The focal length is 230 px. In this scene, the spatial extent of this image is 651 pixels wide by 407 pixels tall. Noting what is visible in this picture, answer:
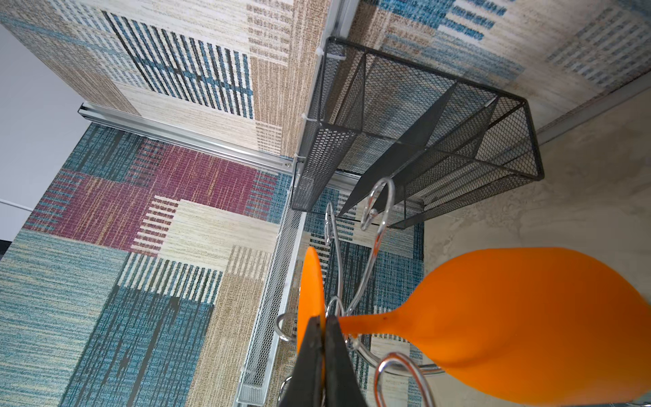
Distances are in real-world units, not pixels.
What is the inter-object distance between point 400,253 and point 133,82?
0.76 meters

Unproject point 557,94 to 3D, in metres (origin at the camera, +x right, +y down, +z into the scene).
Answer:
(0.353, -0.149, 0.343)

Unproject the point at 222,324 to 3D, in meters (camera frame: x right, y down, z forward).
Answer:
(-0.228, 0.266, 0.528)

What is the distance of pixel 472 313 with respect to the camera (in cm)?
11.3

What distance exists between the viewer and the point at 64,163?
554 mm

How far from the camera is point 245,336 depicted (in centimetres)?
53.1

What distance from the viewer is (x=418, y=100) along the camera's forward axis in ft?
1.33

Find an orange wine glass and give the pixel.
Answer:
(511, 317)

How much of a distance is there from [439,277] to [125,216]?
0.68 meters

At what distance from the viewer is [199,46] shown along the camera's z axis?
372 mm

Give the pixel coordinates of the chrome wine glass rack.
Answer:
(381, 211)

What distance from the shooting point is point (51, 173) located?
0.54 metres

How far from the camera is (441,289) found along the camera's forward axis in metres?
0.12

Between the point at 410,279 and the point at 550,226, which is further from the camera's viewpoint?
the point at 410,279

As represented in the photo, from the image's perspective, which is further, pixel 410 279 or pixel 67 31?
pixel 410 279

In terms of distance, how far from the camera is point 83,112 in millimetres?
573

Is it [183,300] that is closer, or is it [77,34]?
[77,34]

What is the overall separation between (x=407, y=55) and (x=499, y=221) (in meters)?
0.32

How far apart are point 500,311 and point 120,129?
32.60 inches
